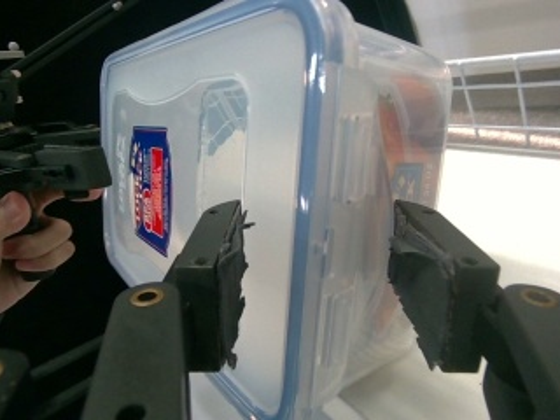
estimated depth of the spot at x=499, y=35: 1.452 m
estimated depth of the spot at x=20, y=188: 0.227 m
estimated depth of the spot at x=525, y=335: 0.057 m
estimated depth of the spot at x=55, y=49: 0.992 m
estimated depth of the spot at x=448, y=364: 0.076 m
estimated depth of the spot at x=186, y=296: 0.072 m
